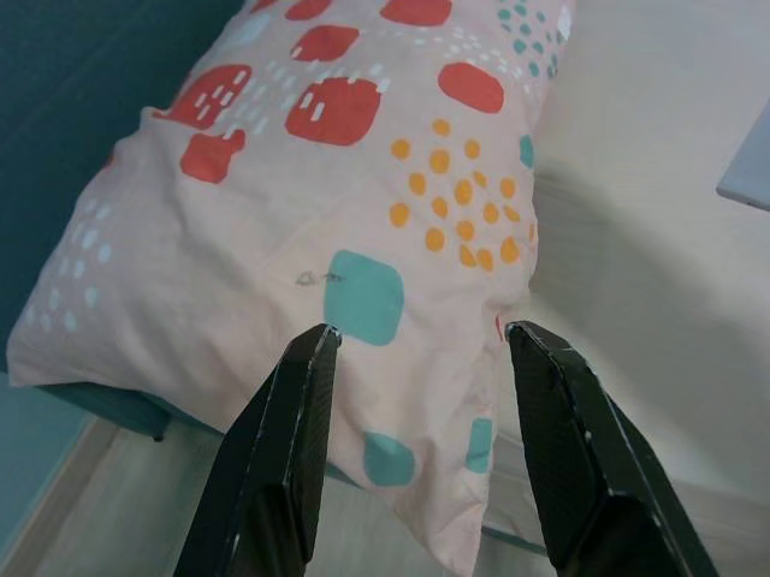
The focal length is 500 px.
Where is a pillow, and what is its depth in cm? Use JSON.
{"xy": [362, 227], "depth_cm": 29.8}
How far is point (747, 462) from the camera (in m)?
0.316
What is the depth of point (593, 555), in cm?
7.3
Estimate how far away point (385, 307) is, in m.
0.288
